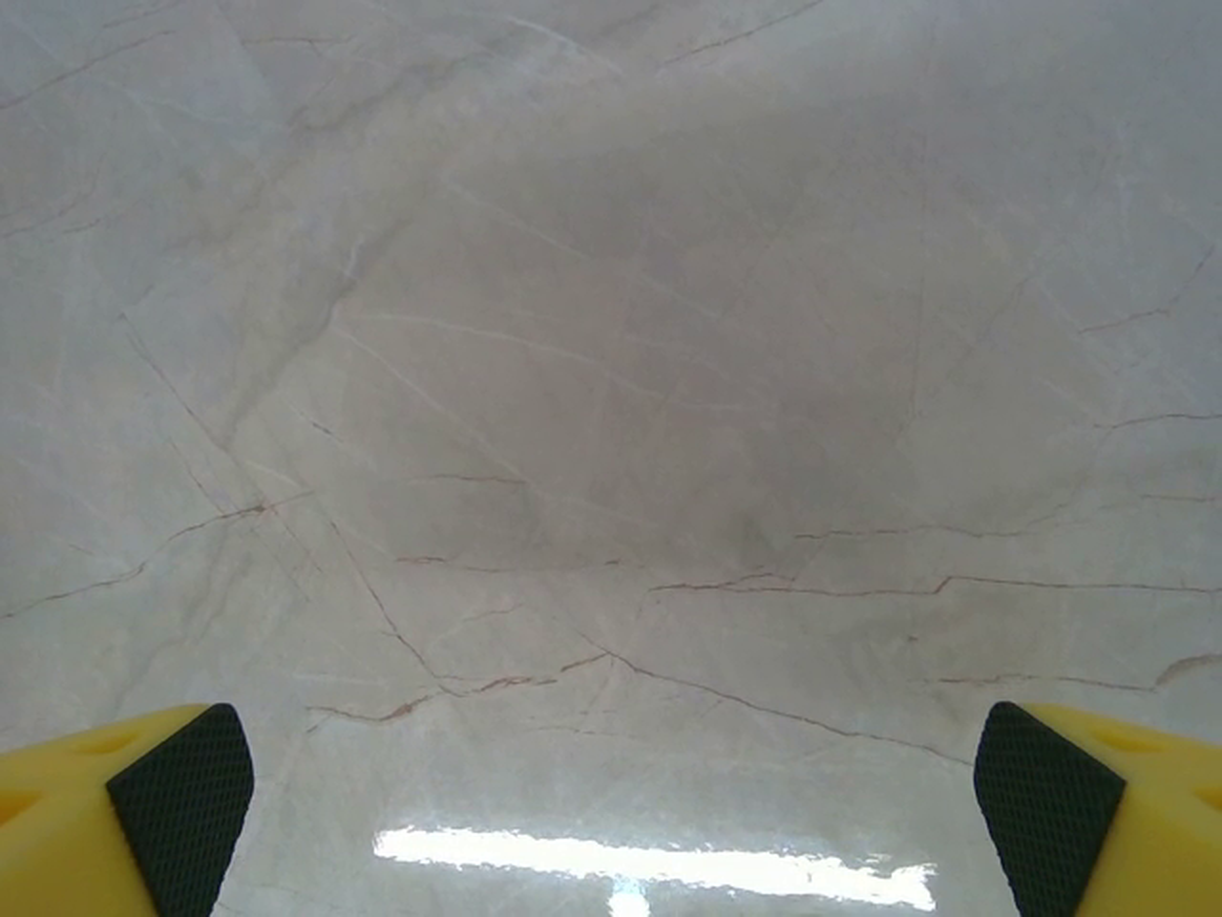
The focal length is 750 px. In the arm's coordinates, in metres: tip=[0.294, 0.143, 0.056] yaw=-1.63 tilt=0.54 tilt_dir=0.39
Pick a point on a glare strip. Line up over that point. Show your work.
Glare strip: pixel (650, 858)
Going straight down, the gripper lands at: (678, 656)
Error right in the image ≈ -0.006 m
Error up in the image ≈ -0.038 m
Image right, in the arm's axes = (cos(yaw), sin(yaw)) = (cos(-1.63), sin(-1.63)) = (-0.059, -0.998)
Image up, in the arm's axes = (-sin(yaw), cos(yaw)) = (0.998, -0.059)
Move = error right × image right + error up × image up = -0.006 × (-0.059, -0.998) + (-0.038) × (0.998, -0.059) = (-0.038, 0.008) m
New position = tip + move = (0.294, 0.143) + (-0.038, 0.008) = (0.256, 0.151) m
Distance to move = √((-0.038)² + 0.008²) = 0.039 m
Lined up to begin with (within 0.02 m)? 0.039 ≥ 0.02, so no
